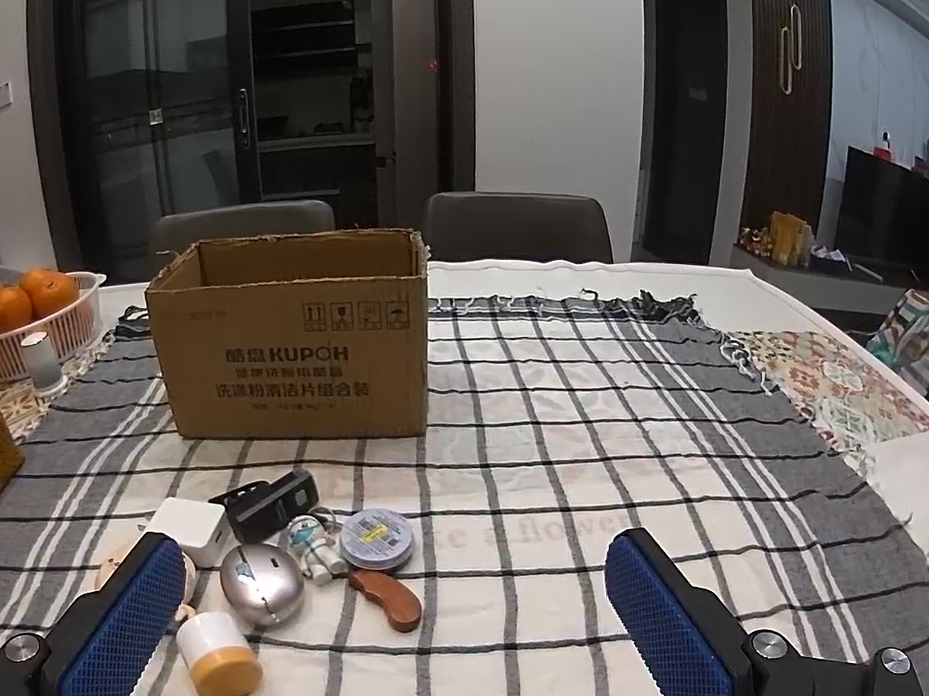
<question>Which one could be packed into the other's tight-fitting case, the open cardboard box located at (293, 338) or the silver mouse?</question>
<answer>the silver mouse</answer>
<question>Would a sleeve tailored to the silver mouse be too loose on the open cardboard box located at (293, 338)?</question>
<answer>no</answer>
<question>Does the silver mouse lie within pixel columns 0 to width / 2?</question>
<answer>yes</answer>
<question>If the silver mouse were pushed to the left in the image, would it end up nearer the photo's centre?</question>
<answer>no</answer>
